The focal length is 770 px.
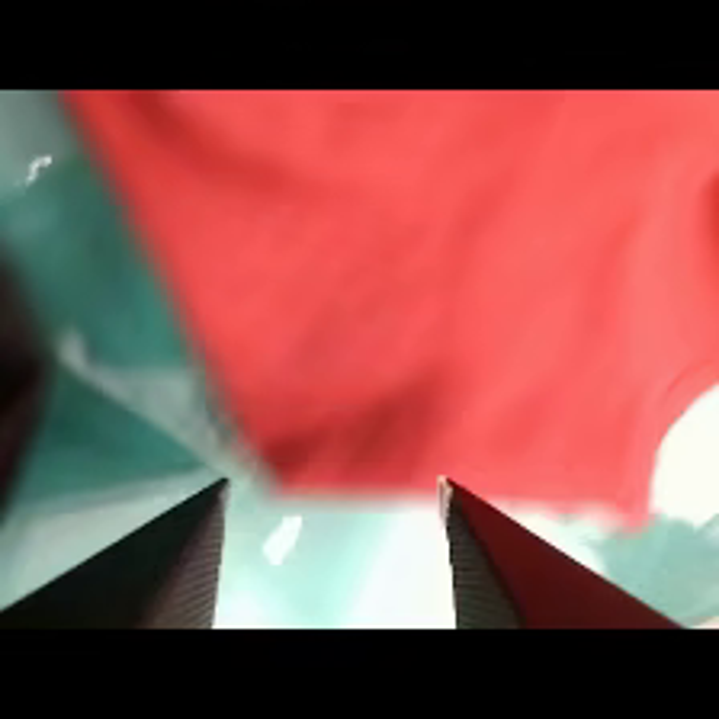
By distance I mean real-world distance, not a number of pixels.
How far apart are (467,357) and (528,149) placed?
0.172 feet

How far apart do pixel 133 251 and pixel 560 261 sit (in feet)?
0.366

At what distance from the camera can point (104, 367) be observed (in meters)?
0.143

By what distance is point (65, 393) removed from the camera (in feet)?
0.463

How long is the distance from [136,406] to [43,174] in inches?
1.92

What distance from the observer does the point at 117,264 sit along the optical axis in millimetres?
134

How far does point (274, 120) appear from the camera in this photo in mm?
137

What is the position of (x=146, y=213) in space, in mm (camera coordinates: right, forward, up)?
(-32, 132, 27)

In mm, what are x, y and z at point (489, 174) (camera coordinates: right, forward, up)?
(34, 170, 43)

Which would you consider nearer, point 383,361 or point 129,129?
point 129,129

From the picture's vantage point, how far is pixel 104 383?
0.144 m

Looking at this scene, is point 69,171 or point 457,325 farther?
point 457,325

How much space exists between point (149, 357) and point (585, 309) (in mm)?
123

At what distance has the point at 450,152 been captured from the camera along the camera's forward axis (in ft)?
0.529

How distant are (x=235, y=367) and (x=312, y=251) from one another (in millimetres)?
28

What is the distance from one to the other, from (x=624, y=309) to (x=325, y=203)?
111 millimetres

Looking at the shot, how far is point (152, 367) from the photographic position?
0.148m

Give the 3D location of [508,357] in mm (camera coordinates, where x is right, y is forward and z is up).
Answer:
(46, 204, 4)

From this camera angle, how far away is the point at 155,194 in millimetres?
132

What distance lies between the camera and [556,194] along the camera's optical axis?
0.184 m

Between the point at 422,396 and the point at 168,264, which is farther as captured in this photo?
the point at 422,396
